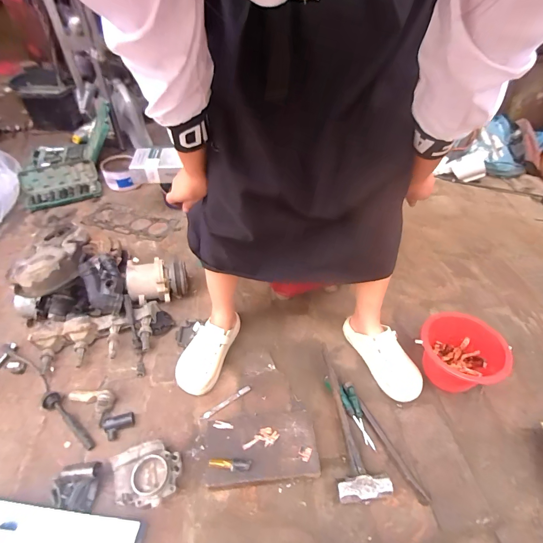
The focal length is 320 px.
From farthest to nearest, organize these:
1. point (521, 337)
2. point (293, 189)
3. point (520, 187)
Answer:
point (520, 187)
point (521, 337)
point (293, 189)

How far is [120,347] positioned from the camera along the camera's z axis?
2.723ft

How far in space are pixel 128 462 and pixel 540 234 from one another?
1.561m

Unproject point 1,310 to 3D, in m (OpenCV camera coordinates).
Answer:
(-0.787, 0.114, 0.928)

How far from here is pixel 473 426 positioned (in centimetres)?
71.9

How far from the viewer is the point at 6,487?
627 mm

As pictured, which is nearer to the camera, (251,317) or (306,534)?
(306,534)

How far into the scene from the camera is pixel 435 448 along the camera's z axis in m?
0.698

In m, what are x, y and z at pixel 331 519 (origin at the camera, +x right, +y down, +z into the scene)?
(0.115, 0.473, 0.608)

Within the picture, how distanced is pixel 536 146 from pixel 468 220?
50.3cm

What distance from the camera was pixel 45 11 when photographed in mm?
1491

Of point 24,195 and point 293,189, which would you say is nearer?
point 293,189

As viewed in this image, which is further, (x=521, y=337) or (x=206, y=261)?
(x=521, y=337)

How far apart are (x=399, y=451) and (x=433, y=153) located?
612 millimetres

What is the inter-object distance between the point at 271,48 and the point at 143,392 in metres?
0.751

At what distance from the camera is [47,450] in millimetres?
678

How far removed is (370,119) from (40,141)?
1.824 m

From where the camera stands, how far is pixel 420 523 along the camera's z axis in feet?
2.008

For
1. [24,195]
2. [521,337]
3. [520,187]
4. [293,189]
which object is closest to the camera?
[293,189]

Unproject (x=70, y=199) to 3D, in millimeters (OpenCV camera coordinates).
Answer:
(-814, -293, 1292)

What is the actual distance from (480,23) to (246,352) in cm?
77.5

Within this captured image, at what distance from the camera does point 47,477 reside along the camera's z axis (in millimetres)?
649

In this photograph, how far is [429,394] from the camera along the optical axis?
77.9cm
